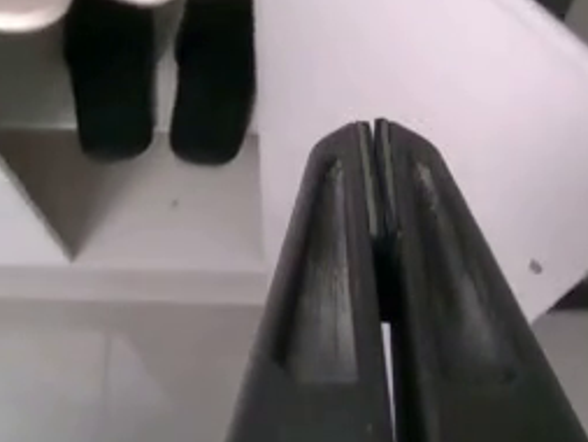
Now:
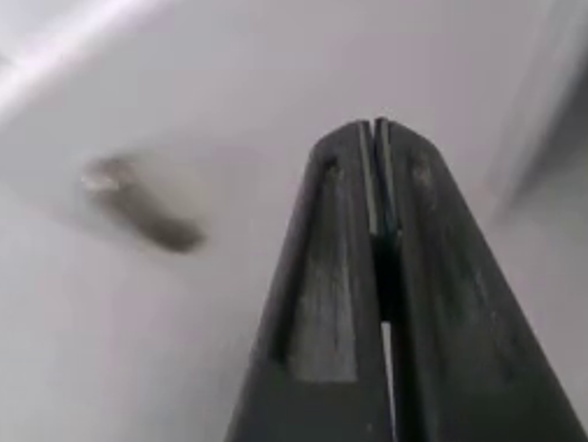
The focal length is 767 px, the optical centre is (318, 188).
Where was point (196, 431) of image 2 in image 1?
out of view
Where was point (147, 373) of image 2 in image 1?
out of view
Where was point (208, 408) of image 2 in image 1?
out of view
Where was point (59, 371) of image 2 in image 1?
out of view
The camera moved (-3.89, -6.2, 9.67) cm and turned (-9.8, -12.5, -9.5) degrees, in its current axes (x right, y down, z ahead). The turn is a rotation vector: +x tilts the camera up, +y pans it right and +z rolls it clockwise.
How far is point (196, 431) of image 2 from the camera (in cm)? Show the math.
In image 1: out of view, so can't triangulate
Depth by eye ~ 103.8 cm
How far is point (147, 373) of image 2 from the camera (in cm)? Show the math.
In image 1: out of view, so can't triangulate
Depth by eye ~ 106.3 cm
